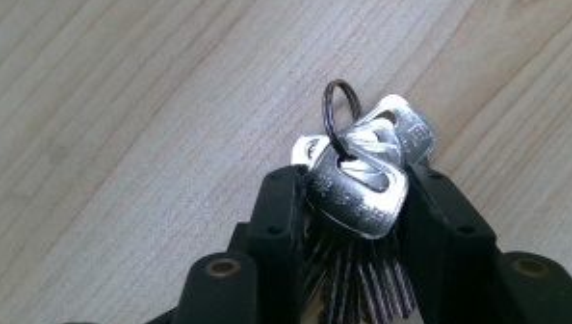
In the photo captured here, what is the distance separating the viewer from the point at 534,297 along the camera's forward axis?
0.192 ft

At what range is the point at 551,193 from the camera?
107 mm

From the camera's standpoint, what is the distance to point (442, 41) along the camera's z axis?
0.11m

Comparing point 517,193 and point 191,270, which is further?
point 517,193

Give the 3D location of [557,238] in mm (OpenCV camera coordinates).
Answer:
(72, 20, 105)

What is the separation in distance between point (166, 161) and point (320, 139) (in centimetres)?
4.6

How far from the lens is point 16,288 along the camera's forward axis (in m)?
0.12

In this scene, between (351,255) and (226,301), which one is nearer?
(226,301)

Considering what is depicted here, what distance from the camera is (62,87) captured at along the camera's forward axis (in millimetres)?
120

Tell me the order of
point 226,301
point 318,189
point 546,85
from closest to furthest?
point 226,301, point 318,189, point 546,85

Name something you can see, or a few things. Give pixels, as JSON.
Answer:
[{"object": "ring", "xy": [341, 110]}]

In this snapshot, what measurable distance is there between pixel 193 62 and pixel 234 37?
0.01 meters

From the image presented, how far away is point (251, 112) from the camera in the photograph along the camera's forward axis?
0.12m

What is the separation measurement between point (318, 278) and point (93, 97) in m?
0.08

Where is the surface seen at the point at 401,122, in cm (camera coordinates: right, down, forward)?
(2.6, -0.9, 9.4)

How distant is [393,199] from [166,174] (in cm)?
6.2

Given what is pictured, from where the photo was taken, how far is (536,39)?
11.1cm

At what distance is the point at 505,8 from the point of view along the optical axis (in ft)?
0.37
